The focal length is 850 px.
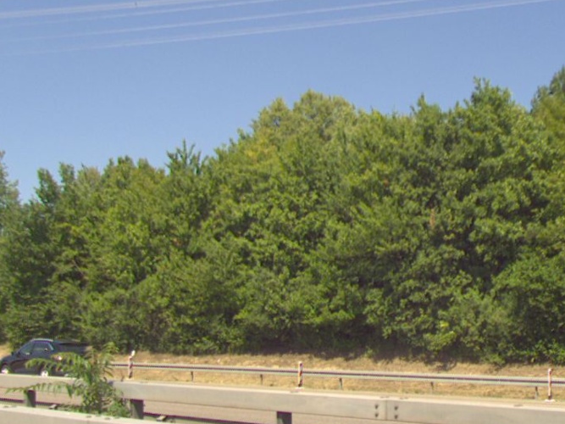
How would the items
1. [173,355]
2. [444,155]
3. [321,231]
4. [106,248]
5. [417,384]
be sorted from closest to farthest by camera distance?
[417,384] < [444,155] < [321,231] < [173,355] < [106,248]

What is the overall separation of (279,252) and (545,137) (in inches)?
581

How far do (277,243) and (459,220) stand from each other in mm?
10267

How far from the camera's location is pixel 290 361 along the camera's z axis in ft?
131

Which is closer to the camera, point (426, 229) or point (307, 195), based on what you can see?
point (426, 229)

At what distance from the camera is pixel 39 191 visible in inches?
2041

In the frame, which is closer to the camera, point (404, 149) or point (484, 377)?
point (484, 377)

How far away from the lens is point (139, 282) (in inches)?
1909

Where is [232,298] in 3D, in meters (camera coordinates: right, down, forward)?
(-2.49, 4.22, 42.44)

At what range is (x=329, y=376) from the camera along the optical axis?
1308 inches

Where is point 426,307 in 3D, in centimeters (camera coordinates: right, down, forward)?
(641, 413, 3725)

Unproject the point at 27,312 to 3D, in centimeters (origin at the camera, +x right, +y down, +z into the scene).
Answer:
(-1539, 593, 5150)

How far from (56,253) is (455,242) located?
26.5 m

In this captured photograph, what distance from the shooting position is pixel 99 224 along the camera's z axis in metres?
52.3

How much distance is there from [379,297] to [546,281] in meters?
7.60

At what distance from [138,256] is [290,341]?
36.3 ft

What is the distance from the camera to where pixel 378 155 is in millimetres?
43141

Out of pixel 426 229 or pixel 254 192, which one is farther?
pixel 254 192

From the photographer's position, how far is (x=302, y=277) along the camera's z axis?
1634 inches

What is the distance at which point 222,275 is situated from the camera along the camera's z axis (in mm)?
42449

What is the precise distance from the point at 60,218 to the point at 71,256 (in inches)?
99.5

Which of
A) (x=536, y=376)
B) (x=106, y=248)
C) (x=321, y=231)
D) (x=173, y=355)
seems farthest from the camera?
(x=106, y=248)

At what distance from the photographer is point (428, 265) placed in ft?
116
